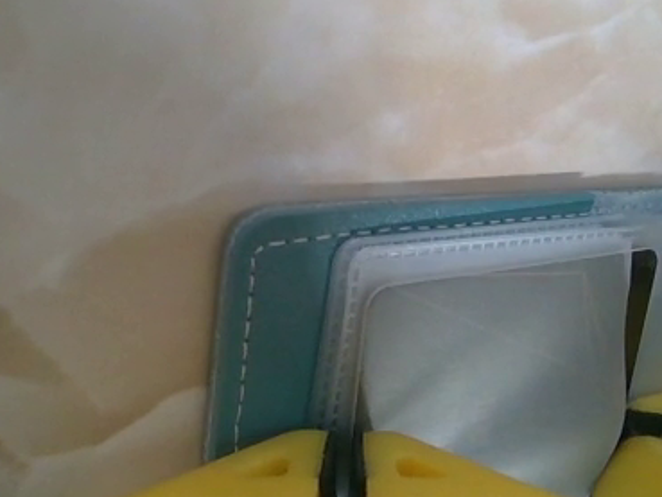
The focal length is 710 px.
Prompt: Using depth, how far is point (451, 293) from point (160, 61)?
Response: 0.046 m

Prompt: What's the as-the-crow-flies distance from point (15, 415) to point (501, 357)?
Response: 0.063 m

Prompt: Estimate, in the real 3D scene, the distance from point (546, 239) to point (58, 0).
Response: 0.067 m

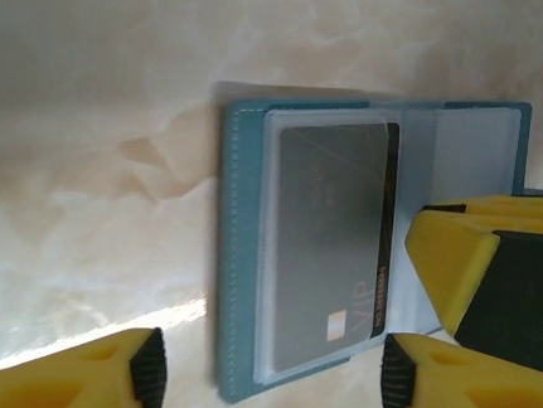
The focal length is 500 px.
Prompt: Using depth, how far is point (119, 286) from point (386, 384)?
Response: 0.087 m

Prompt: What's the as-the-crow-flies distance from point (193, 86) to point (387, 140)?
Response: 0.075 m

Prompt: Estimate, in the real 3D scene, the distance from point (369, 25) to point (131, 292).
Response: 0.122 m

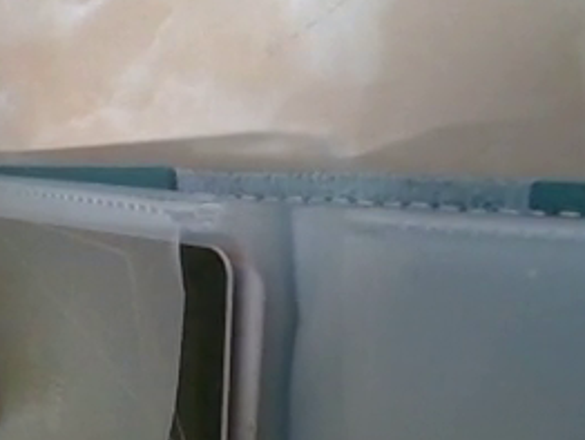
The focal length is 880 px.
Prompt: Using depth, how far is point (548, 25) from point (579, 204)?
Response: 0.015 m

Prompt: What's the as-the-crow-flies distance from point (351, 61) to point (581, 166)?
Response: 0.025 m

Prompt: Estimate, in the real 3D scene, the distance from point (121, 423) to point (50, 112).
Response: 0.044 m

